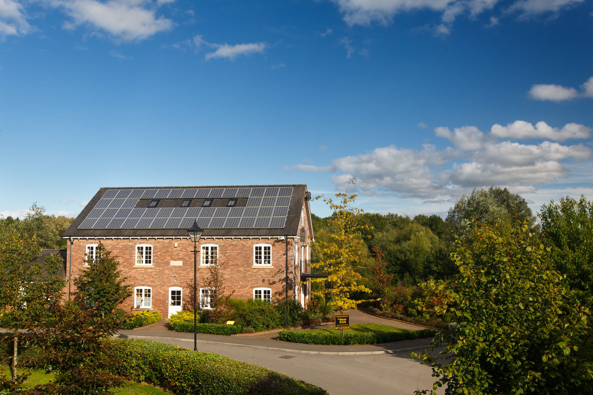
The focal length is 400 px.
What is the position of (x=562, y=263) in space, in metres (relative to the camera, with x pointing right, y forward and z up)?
(10.35, 15.73, -2.56)

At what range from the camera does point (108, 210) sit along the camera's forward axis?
3256cm

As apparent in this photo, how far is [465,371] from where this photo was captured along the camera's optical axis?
554 cm

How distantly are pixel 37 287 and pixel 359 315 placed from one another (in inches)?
933

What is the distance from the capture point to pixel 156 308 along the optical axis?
29.4 m

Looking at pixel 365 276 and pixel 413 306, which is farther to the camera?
pixel 365 276

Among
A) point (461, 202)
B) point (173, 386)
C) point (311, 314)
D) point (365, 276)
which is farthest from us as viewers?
point (461, 202)

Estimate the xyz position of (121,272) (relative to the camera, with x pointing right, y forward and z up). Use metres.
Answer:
(-12.86, 29.66, -5.53)

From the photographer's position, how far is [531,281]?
5.80 meters

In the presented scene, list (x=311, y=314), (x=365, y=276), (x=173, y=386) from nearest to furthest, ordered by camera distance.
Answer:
(x=173, y=386)
(x=311, y=314)
(x=365, y=276)

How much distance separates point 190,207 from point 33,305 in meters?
18.0

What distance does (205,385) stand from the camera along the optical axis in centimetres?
1236

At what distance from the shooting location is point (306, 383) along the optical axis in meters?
12.7

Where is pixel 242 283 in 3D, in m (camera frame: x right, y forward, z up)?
(-3.83, 28.59, -6.11)

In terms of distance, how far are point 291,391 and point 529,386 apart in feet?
22.7

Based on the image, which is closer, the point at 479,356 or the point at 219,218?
the point at 479,356

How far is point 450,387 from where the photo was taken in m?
5.81

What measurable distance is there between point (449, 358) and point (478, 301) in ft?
3.51

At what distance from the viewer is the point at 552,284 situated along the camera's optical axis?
5719 mm

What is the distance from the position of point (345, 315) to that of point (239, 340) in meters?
6.20

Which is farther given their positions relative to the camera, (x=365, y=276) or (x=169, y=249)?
(x=365, y=276)

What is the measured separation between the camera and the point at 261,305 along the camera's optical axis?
2606 centimetres

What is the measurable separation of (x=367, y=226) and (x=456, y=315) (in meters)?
20.7
